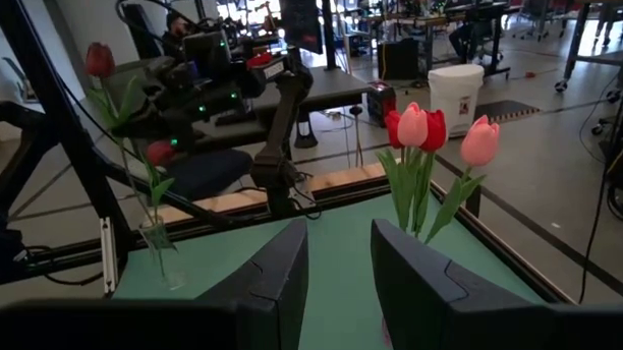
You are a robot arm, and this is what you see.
Distance of the spot at pixel (537, 189) from the lens?
[a] 451.5 cm
[b] 216.8 cm
[c] 104.1 cm
[d] 50.0 cm
[b] 216.8 cm

Which has the lower depth value, the spot at pixel (403, 326) or the spot at pixel (367, 10)?
[a] the spot at pixel (367, 10)
[b] the spot at pixel (403, 326)
[b] the spot at pixel (403, 326)

how far apart the spot at pixel (403, 326) and the spot at pixel (537, 189)
[a] 255.1 cm
[b] 366.2 cm
[a] 255.1 cm

At what distance from the camera does the spot at pixel (441, 241) appear?
[a] 65.9 cm
[b] 6.6 cm
[c] 30.6 cm
[d] 14.2 cm
[a] 65.9 cm

